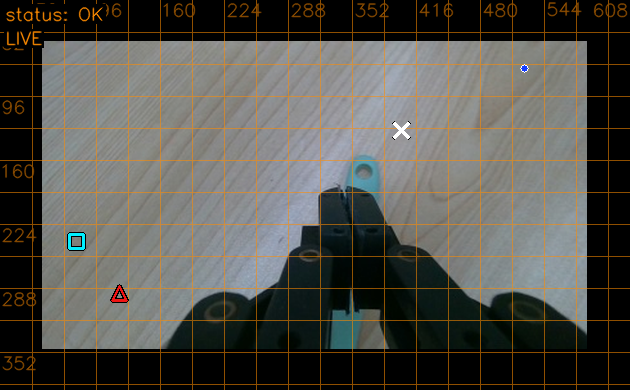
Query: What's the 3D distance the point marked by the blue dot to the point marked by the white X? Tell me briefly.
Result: About 6.8 centimeters, straight-line.
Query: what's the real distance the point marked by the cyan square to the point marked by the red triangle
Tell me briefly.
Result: Looks like 3.7 centimeters.
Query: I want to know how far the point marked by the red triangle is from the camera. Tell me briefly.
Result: Estimated at 13.4 centimeters.
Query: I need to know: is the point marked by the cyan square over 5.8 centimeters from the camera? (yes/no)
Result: Yes
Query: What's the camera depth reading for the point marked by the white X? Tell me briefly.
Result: Looks like 13.5 centimeters.
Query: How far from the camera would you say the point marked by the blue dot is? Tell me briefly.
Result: Estimated at 13.5 centimeters.
